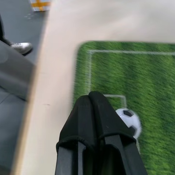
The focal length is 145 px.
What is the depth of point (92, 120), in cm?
6.7
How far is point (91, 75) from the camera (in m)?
0.134
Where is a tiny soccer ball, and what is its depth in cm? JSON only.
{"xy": [129, 122], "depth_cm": 9.5}
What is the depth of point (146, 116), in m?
0.116
